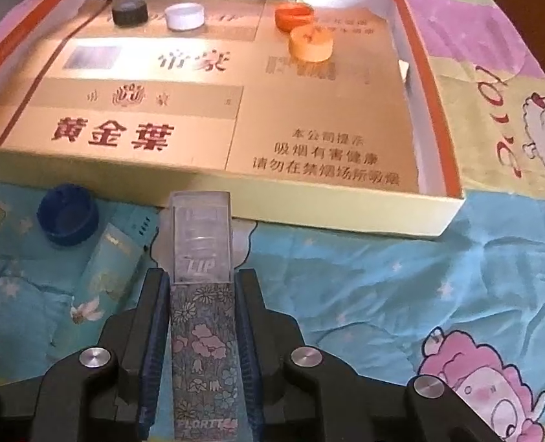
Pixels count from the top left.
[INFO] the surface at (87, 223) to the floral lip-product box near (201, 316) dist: 95 millimetres
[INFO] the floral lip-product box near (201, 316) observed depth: 112 millimetres
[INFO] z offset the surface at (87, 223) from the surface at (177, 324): 64 millimetres
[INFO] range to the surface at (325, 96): 232 millimetres
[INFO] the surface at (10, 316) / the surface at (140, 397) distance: 125 millimetres
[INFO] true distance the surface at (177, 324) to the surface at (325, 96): 171 millimetres
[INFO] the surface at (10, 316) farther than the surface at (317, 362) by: 72 millimetres
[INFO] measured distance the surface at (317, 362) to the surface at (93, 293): 110 millimetres
